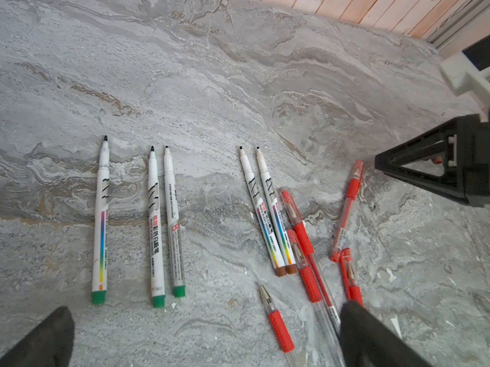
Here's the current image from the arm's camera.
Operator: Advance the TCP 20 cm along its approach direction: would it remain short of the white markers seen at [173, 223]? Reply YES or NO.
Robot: NO.
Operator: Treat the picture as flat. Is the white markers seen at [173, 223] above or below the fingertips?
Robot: Above.
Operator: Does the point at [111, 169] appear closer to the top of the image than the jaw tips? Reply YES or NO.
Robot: YES.
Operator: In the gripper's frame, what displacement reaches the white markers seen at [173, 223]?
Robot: 2.9 cm left, 6.2 cm down and 12.3 cm forward.
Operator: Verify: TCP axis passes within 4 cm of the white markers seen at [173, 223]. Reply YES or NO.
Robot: NO.
